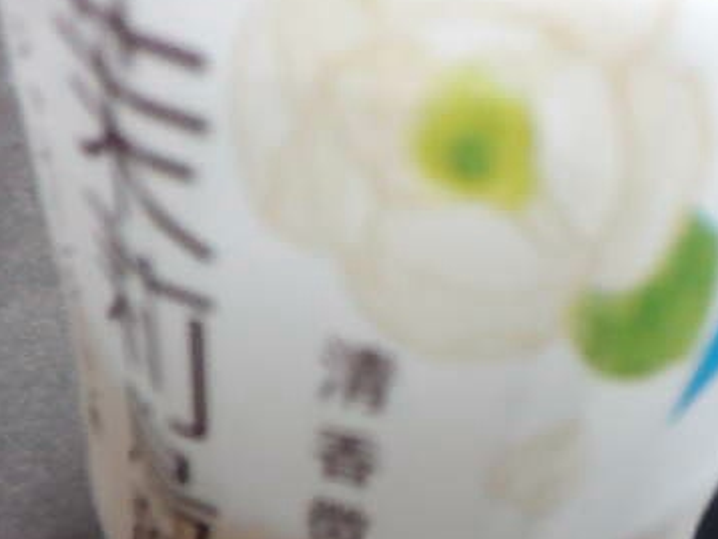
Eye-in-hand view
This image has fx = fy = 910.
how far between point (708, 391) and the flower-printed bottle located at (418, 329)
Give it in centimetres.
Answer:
2.2 cm.
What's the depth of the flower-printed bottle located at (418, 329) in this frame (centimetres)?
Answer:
5.1 cm.
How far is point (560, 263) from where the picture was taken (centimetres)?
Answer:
4.9 cm.
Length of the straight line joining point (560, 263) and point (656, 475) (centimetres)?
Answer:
2.3 cm.
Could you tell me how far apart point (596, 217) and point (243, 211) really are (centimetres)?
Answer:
1.9 cm.
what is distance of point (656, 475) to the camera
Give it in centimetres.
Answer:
6.3 cm.
